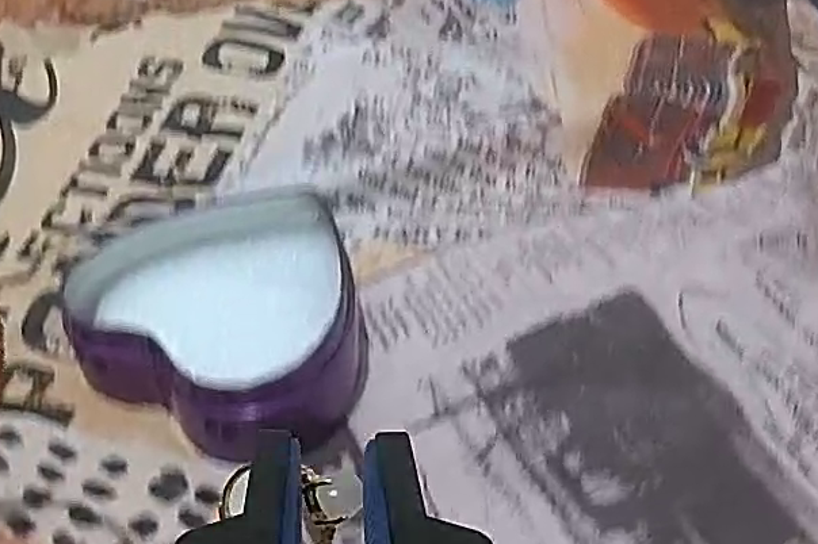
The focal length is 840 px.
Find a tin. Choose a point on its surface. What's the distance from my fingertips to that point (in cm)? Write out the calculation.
Where the fingertips would meet: at (323, 485), depth ≈ 12.9 cm
Tin: at (263, 390), depth ≈ 23.5 cm
Ahead = object depth − fingertip depth = 23.5 − 12.9 = 10.6 cm
Right of the fingertips ≈ -1.6 cm
Down from the fingertips ≈ 0.2 cm
Total distance = √(ahead² + right² + down²) = √(10.6² + (-1.6)² + 0.2²) = 10.7 cm
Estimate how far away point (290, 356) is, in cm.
25.3
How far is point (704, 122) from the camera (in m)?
0.401
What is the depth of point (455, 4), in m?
0.586
